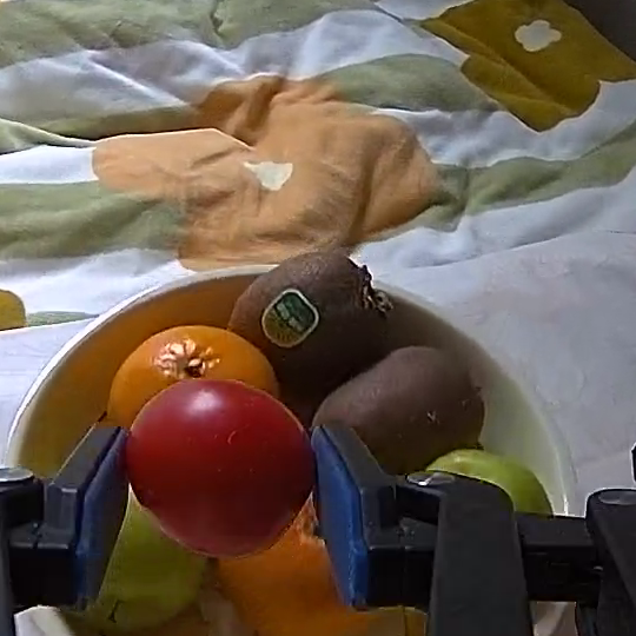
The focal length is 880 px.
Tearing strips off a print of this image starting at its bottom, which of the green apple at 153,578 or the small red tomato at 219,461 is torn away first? the green apple
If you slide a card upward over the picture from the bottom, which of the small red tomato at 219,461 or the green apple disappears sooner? the green apple
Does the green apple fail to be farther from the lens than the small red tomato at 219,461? no
